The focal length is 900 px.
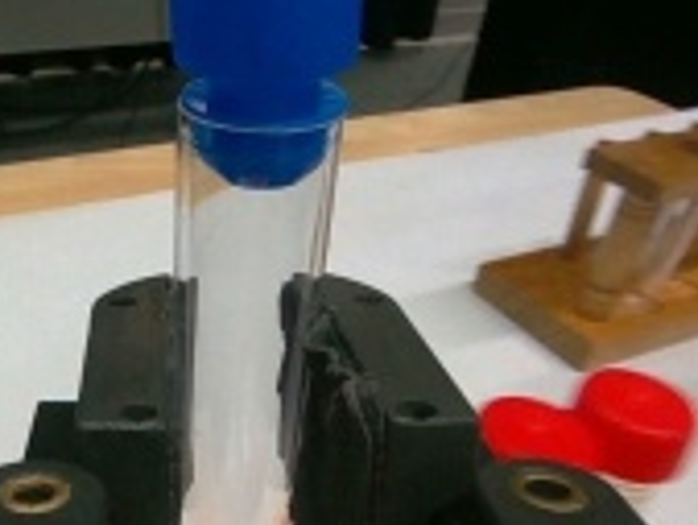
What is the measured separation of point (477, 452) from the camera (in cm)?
7.8

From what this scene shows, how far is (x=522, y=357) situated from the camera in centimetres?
39.4

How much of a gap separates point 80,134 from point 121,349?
6.632ft

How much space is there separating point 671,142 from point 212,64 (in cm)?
35.2

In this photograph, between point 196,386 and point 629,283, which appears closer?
point 196,386

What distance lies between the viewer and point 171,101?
7.389 feet

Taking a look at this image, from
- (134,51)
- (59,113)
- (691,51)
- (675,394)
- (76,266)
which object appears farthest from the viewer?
(134,51)

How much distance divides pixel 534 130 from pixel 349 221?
0.847 feet

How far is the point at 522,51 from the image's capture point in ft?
5.396

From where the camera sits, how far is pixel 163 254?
41.5cm

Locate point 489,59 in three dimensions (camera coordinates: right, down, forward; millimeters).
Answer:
(238, -360, 1723)

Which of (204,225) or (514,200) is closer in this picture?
(204,225)

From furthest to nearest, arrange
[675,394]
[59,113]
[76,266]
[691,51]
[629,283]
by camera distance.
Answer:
[59,113] > [691,51] > [629,283] > [76,266] > [675,394]

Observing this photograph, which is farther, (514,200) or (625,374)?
(514,200)

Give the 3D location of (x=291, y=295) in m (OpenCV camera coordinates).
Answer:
(-0.005, 0.003, 0.077)

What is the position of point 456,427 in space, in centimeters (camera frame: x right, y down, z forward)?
(0.8, 1.4, 7.7)

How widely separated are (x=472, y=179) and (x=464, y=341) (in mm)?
172

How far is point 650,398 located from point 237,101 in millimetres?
127

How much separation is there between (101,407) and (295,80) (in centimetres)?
3.3

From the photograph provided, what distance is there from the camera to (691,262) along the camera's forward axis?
0.465m

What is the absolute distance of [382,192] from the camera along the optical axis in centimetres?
51.5

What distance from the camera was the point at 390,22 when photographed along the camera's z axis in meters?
2.776

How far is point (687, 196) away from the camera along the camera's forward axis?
36.4cm
